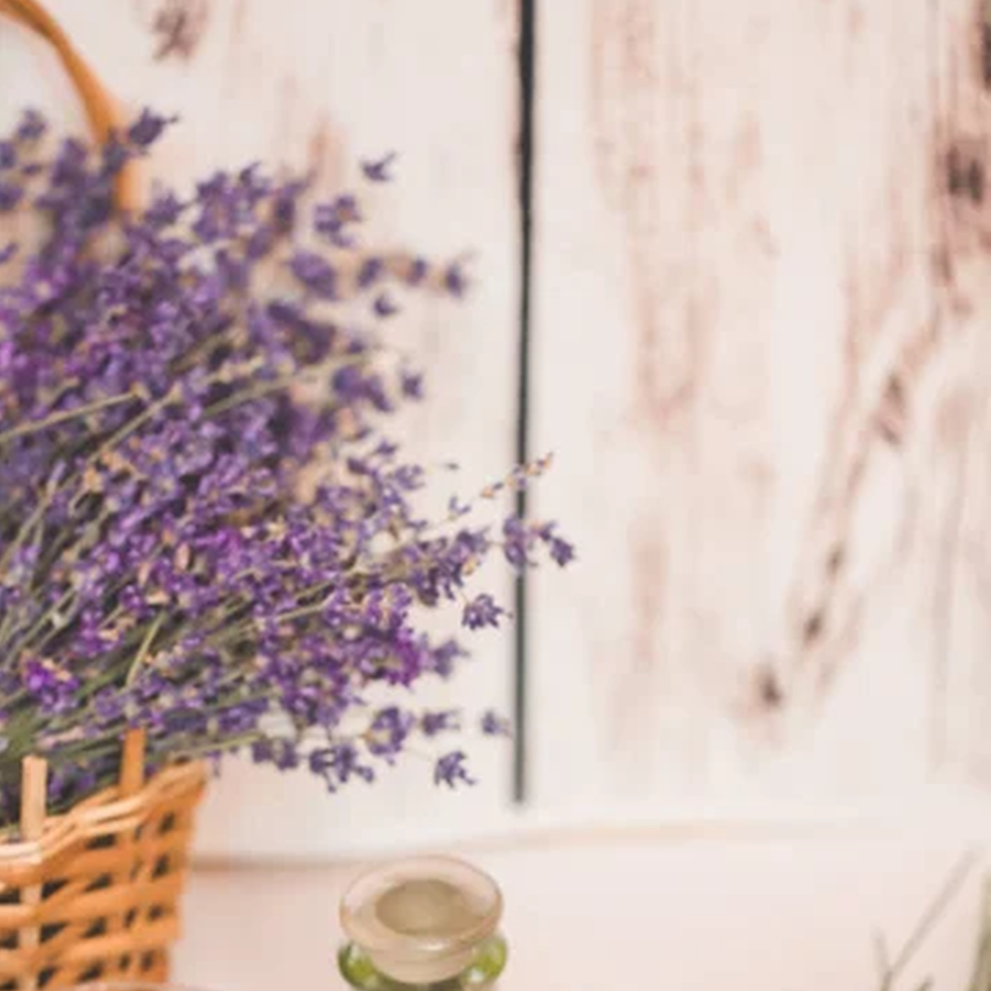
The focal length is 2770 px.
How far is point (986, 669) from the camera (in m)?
0.76
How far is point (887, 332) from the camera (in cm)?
72.0
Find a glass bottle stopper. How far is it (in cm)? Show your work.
Location: (420, 917)
Edges: (343, 923), (501, 909)
Size in pixels = √((501 - 343)² + (923 - 909)²) = 159 px
Real size ≈ 3.3 cm
Distance from the camera = focal length × real size / size in pixels = 2770 × 3.3 / 159 = 57.5 cm
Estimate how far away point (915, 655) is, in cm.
75.8
